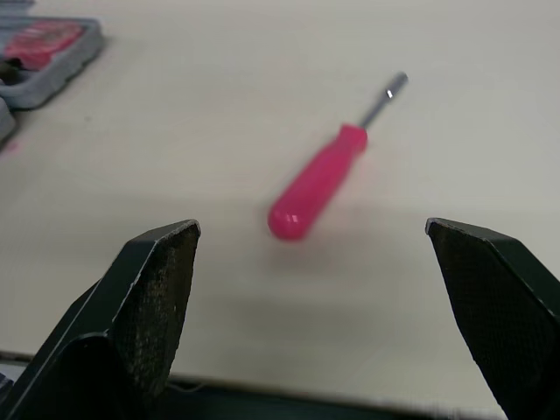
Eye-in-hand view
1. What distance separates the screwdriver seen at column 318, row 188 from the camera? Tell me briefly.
Somewhere near 6.9 in.
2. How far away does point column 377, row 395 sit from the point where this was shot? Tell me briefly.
Somewhere near 4.3 in.
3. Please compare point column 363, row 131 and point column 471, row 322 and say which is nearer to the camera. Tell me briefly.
Point column 471, row 322, I think.
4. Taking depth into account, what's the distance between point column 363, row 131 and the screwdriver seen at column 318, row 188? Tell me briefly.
About 2.2 in.
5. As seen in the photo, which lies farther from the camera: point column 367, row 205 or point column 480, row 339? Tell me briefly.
I'd go with point column 367, row 205.
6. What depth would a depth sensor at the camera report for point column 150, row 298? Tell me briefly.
2.6 in, roughly.
